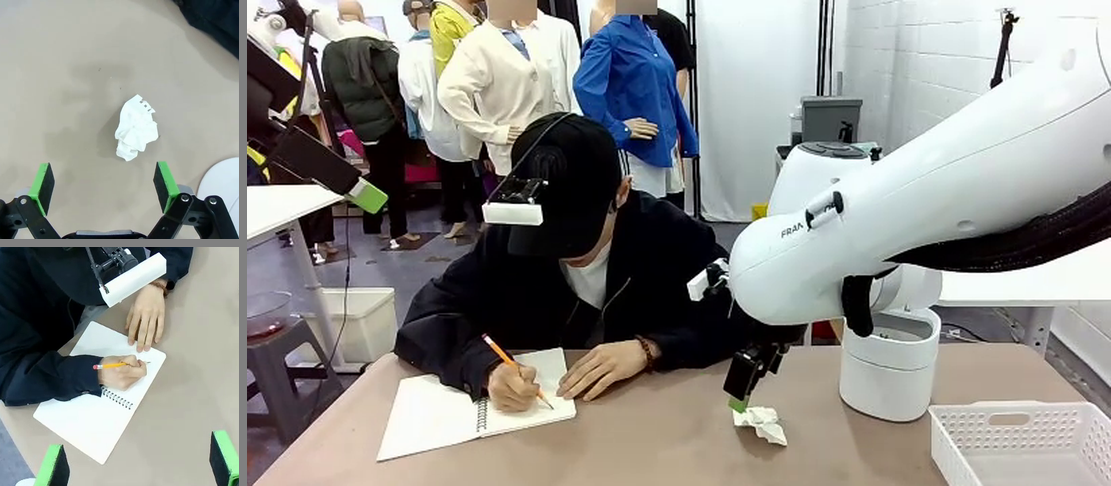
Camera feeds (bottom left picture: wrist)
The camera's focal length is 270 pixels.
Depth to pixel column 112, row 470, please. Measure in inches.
It's about 21.3 inches away.
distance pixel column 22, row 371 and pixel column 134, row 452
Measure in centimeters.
It's about 29.9 centimeters.
